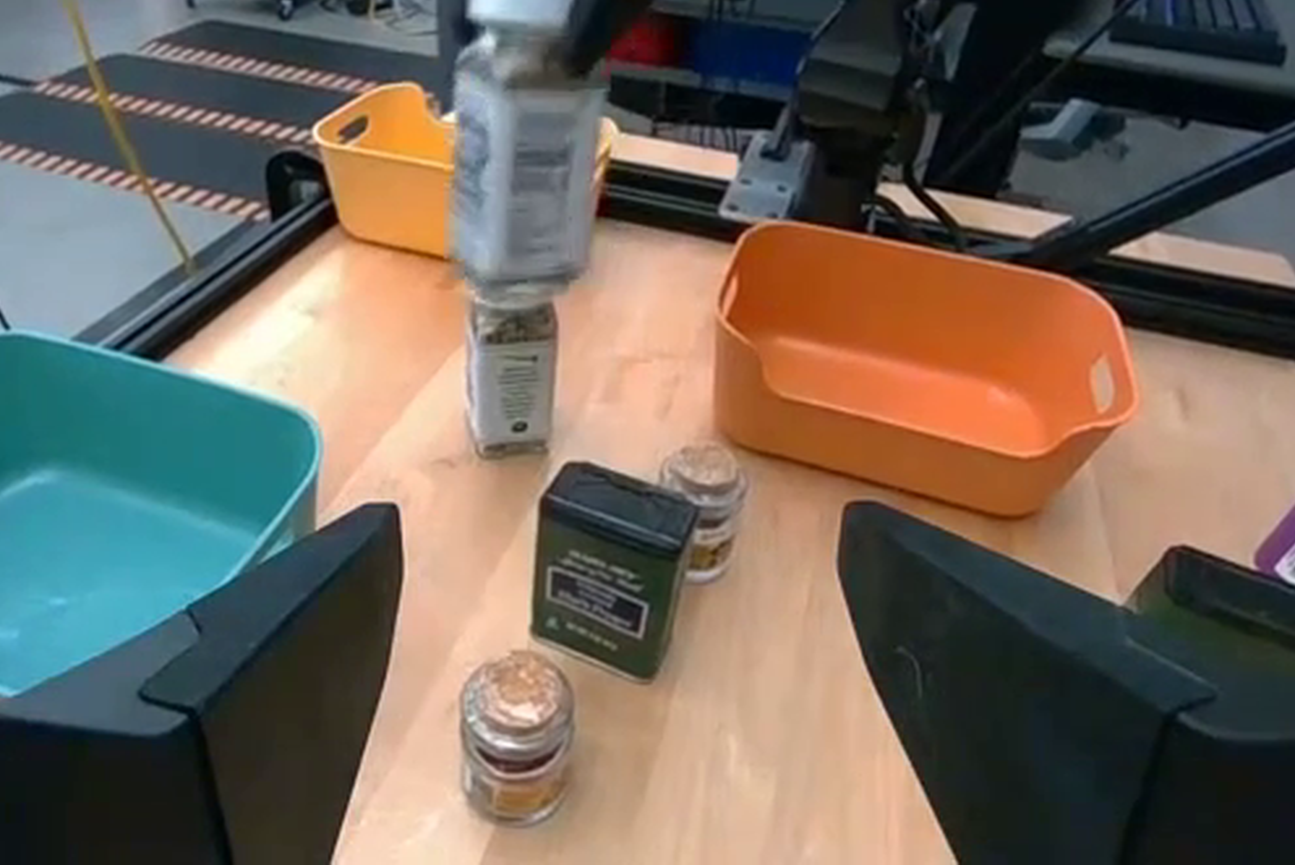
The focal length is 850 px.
<question>Which is more close to camera, the wooden table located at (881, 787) or the yellow tray located at (387, 165)?</question>
<answer>The wooden table</answer>
<question>Before the grasp: does the dark green tin fit within a 4.1 cm grip aperture? Write 1 for yes and 0 for no.</question>
<answer>0</answer>
<question>Given the orange tray located at (920, 361) and the teal tray located at (1, 513), return the one farther from the camera.</question>
<answer>The orange tray</answer>
<question>How far do you reckon the teal tray located at (1, 513) is from the yellow tray located at (387, 165) in centimeters?</question>
<answer>31.8 cm</answer>
